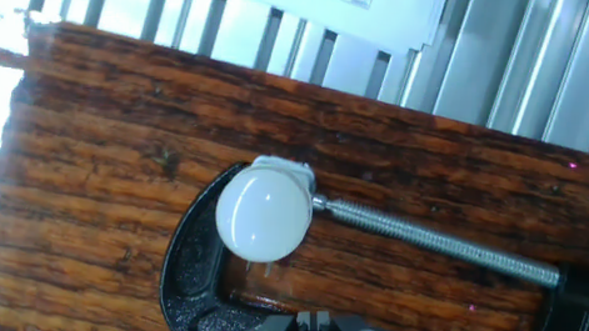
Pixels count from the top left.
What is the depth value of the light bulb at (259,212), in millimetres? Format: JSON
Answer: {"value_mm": 282}
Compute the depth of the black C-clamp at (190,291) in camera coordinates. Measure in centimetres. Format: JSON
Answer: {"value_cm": 39.1}
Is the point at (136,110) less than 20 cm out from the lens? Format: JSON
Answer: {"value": false}
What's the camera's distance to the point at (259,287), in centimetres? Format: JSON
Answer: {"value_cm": 40.2}
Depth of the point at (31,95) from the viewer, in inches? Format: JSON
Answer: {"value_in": 15.8}
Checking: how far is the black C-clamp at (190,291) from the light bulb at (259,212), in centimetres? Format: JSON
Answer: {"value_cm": 13.6}
